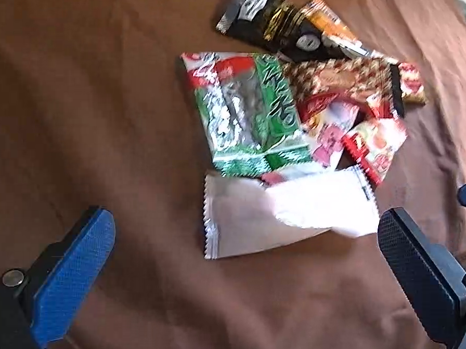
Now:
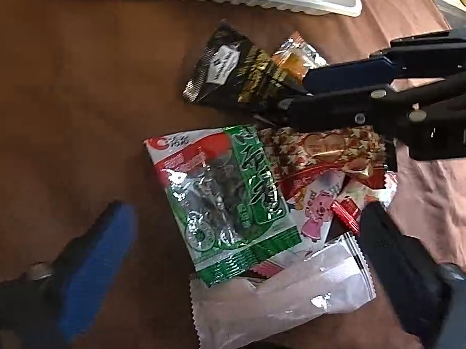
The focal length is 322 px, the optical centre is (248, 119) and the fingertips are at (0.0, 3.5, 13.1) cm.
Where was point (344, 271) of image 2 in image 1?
[351, 198]
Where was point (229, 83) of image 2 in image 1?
[256, 20]
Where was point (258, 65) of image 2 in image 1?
[281, 8]
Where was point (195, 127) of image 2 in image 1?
[225, 50]
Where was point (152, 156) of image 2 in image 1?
[186, 65]
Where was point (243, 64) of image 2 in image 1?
[269, 7]
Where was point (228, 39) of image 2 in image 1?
out of view
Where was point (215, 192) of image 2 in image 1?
[237, 102]
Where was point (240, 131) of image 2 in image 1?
[263, 55]
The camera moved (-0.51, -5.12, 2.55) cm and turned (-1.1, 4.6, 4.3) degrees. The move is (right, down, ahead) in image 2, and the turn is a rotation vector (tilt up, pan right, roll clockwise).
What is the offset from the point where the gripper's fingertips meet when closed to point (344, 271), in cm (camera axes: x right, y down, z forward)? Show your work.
Same point in image 1: (351, 198)
Lens distortion: too large to triangulate
Depth ≈ 17.4 cm
Right of the camera ≈ 5.8 cm
Down from the camera ≈ 9.3 cm
Offset = (right, down, depth) − fingertips = (5.8, 9.3, 17.4) − (0.0, 3.5, 13.1) = (5.8, 5.8, 4.3) cm
Would closing now pinch that exact spot? no
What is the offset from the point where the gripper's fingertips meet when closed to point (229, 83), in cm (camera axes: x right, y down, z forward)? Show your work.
Same point in image 1: (256, 20)
Lens distortion: small
With the camera's turn undone = (256, 20) rotated by (1.1, -4.6, -4.3) degrees = (222, 14)
Shift in y = 14 − 83 = -69 px
Pixels from centre = 14 − 119 = -105 px
Depth = (focal length × move down − pixels from centre × move ahead) ÷ shift = (322 × (-5.12) − (-105) × 2.55) ÷ (-69) = (-1648.64 − (-267.75)) ÷ (-69) = -1380.89 ÷ (-69) = 20.0 cm
Right of the camera = (x − centre x) × depth ÷ focal length = (229 − 248) × 20.0 ÷ 322 = -1.2 cm
Down from the camera = (y − centre y) × depth ÷ focal length = (83 − 119) × 20.0 ÷ 322 = -2.2 cm
Offset = (right, down, depth) − fingertips = (-1.2, -2.2, 20.0) − (0.0, 3.5, 13.1) = (-1.2, -5.7, 6.9) cm
Would closing now pinch that exact spot? no
